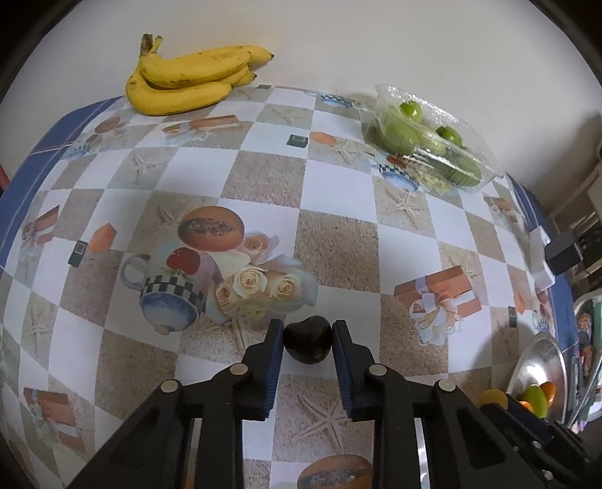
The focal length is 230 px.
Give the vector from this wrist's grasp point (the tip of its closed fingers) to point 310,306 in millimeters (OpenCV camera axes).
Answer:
(4, -7, 20)

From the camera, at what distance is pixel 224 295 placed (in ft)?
0.472

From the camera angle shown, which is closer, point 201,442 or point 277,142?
point 201,442

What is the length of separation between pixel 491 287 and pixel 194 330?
27.8 cm

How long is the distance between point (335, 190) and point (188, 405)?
0.189 meters

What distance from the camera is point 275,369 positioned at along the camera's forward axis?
90mm

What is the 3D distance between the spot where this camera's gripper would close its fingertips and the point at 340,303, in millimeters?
36

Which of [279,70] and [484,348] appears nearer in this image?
[484,348]

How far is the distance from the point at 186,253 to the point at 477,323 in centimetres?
25.4

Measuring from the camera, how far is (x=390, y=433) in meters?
0.047

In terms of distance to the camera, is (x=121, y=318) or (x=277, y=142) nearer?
(x=121, y=318)

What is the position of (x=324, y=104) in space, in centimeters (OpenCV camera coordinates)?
(2.8, -23.1, 27.4)

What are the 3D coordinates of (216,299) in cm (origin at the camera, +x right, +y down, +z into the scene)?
(-5.8, 2.3, 14.2)

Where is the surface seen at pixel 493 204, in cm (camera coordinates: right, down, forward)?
(29.0, -9.3, 25.9)

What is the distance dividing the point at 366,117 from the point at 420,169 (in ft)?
0.377

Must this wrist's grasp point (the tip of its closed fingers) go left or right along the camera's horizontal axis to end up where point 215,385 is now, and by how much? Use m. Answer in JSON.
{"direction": "left", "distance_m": 0.031}

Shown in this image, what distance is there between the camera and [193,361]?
0.405 ft

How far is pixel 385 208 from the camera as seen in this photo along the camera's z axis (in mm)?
198

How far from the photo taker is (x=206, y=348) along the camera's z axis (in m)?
0.128

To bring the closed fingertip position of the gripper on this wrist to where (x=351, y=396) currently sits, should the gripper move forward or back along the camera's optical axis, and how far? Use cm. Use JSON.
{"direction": "back", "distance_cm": 6.3}

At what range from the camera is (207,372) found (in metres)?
0.122

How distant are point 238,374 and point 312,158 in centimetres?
19.9

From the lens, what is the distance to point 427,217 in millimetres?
206

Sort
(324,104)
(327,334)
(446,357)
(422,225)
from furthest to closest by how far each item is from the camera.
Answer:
(324,104) > (422,225) > (446,357) > (327,334)

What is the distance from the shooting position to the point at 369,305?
0.518 ft

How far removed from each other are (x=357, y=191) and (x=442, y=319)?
0.135 metres

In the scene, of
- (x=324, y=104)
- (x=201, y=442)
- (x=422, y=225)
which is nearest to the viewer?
(x=201, y=442)
